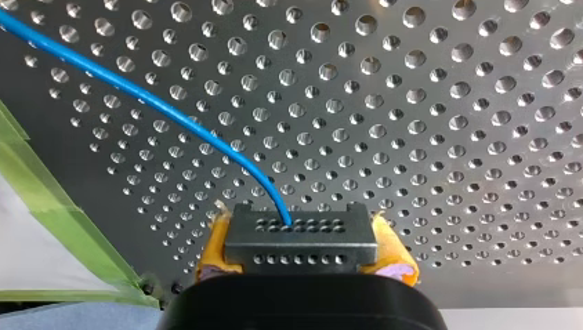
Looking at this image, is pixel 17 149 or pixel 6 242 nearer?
pixel 17 149

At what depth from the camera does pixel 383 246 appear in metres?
0.12

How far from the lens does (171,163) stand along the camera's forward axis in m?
0.27

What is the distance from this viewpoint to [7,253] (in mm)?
371

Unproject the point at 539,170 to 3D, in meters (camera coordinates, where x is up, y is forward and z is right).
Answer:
(-0.003, 0.232, 0.138)

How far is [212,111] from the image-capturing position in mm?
228

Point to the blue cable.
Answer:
[158, 104]

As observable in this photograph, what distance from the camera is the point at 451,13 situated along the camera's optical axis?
177 millimetres

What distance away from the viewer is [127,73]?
21.7 centimetres

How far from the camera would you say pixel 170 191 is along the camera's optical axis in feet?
0.92

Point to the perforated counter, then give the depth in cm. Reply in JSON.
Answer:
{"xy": [467, 137], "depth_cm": 22.1}

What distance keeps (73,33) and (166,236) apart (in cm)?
16.5

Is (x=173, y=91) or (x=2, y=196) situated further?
(x=2, y=196)

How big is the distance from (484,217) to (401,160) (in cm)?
7.7

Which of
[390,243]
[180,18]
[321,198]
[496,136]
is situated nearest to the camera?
[390,243]

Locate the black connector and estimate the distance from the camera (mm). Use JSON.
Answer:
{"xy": [300, 232], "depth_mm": 118}

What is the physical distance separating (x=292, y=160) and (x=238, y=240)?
0.447ft

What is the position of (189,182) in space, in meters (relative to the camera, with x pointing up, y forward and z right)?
(-0.012, 0.272, -0.066)

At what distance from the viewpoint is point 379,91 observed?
0.21 metres

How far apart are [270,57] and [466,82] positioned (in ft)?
0.31
